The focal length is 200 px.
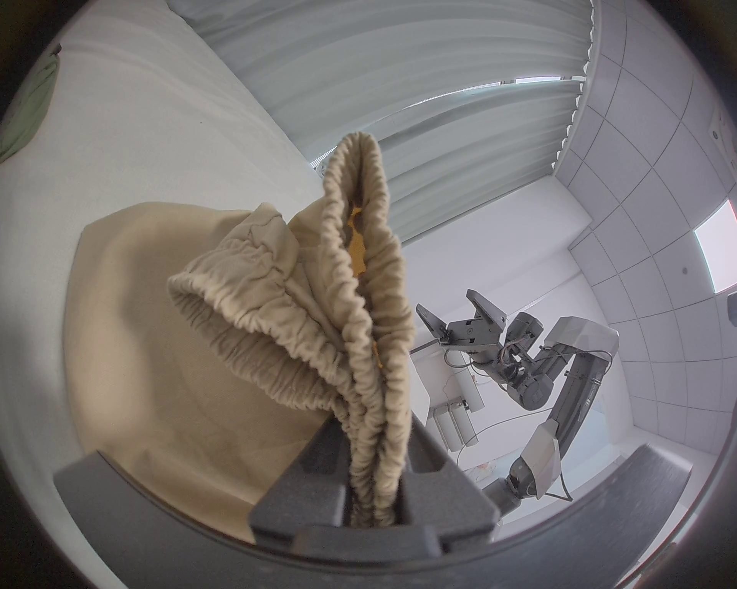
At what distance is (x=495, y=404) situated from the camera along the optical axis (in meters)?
1.997

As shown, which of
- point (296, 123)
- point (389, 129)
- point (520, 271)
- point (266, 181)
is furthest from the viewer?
point (520, 271)

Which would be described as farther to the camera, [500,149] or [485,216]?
[485,216]

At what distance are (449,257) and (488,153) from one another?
1.072 meters

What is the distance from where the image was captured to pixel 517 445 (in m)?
1.806

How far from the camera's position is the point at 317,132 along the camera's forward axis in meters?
0.889

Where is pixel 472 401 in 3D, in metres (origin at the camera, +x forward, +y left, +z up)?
(1.996, -1.224, -1.249)

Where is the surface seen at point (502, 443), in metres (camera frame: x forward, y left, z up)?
(1.876, -1.727, -1.913)

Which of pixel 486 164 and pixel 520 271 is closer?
pixel 486 164

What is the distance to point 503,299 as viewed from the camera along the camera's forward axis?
233.0 centimetres

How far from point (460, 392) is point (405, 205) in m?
2.304

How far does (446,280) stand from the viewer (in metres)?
1.979

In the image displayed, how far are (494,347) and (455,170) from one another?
169.9 cm

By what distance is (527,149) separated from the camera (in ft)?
4.287

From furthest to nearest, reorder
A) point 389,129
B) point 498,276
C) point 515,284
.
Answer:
point 515,284, point 498,276, point 389,129

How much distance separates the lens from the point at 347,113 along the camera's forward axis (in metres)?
0.838

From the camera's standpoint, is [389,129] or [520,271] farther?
[520,271]

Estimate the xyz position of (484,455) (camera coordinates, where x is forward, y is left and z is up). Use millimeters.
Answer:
(1910, -1522, -2089)

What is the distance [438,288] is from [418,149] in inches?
51.63

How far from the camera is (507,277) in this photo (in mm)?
2002

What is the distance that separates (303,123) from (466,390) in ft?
9.199

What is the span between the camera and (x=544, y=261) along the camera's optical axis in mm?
2210

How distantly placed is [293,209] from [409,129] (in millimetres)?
1091
